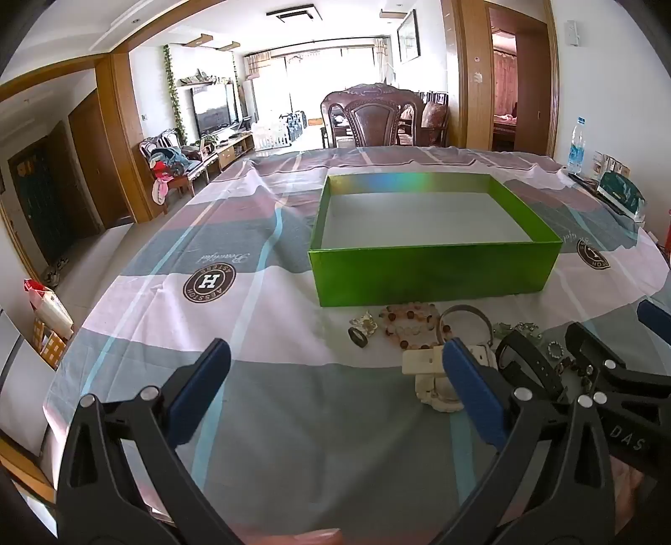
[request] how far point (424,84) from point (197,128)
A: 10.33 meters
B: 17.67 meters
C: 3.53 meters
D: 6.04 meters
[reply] C: 3.53 meters
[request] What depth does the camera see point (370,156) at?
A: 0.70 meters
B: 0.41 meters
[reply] A: 0.70 meters
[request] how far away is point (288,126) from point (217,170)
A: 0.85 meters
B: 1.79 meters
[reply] B: 1.79 meters
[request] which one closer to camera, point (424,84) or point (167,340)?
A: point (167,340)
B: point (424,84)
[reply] A: point (167,340)
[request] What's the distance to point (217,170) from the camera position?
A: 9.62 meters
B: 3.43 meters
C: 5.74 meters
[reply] B: 3.43 meters
